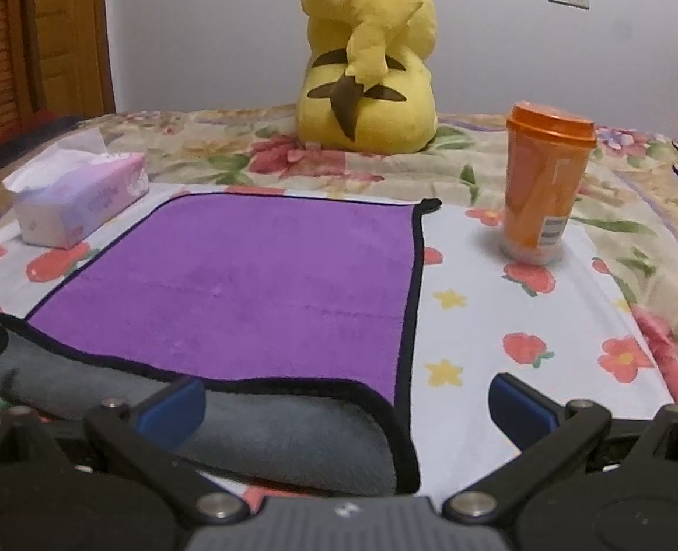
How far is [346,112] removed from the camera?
0.622 m

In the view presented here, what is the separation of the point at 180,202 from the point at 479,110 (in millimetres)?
1418

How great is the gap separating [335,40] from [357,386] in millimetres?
609

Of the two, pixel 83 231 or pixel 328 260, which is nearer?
pixel 328 260

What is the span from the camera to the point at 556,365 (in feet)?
0.837

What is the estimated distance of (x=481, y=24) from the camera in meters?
1.363

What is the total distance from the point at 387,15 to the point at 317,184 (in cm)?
27.9

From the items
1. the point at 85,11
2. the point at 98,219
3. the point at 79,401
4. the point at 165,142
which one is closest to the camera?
the point at 79,401

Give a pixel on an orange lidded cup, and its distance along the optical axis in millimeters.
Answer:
[545,185], 322 millimeters

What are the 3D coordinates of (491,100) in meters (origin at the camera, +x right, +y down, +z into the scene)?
(0.592, -0.686, 1.514)

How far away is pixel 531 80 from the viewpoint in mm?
1432

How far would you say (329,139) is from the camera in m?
0.668

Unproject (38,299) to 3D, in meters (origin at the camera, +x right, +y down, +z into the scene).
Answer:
(-0.265, 0.020, 0.313)

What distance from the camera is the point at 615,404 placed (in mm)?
219

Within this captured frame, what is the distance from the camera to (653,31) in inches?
45.94

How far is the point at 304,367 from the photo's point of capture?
0.839 feet

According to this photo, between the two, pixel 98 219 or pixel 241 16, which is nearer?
pixel 98 219

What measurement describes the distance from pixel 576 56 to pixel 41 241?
5.765 ft
